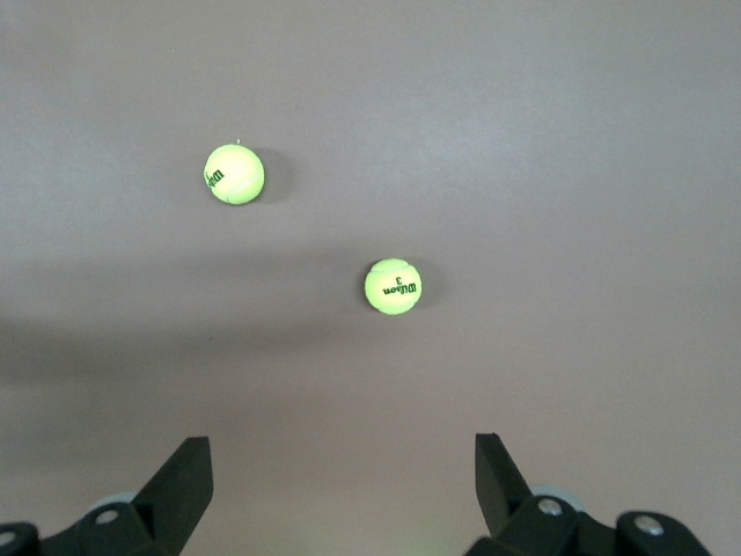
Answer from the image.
Planning a pinch grasp on the yellow-green tennis ball seen at x=233, y=173: how wide is it? Report lengths in millimeters.
Approx. 66 millimeters.
